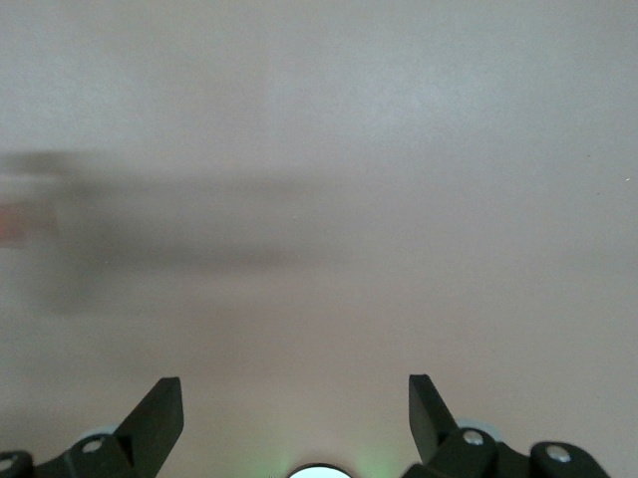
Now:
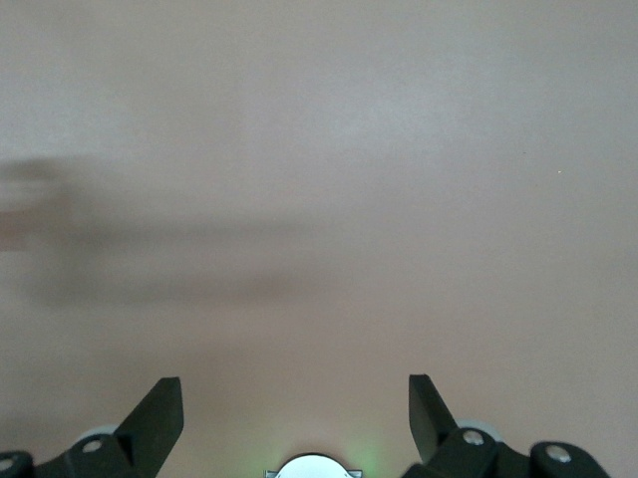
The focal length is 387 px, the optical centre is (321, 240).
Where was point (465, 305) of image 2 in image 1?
[499, 322]
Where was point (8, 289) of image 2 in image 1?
out of view
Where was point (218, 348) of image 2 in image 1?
[225, 351]
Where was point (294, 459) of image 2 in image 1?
[301, 470]
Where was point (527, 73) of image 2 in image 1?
[605, 60]
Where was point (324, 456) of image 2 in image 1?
[332, 468]
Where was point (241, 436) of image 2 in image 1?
[246, 441]
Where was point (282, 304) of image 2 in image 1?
[297, 309]
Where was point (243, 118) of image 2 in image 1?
[263, 98]
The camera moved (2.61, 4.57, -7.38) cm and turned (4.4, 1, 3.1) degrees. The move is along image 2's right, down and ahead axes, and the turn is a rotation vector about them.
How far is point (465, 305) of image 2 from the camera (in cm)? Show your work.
Match in image 1: (499, 322)
Lens distortion: small
Corrected for the turn = (499, 322) rotated by (-4.4, -1, -3.1) degrees = (499, 343)
Shift in y = 343 − 305 = 38 px
Pixels from centre = 343 − 240 = 103 px
Depth = (focal length × move down − pixels from centre × move ahead) / shift = (387 × 4.57 − 103 × (-7.38)) / 38 = (1768.59 − (-760.14)) / 38 = 2528.73 / 38 = 66.5 cm
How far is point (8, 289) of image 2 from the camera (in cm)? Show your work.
Match in image 1: out of view, so can't triangulate
Depth ≈ 66.2 cm
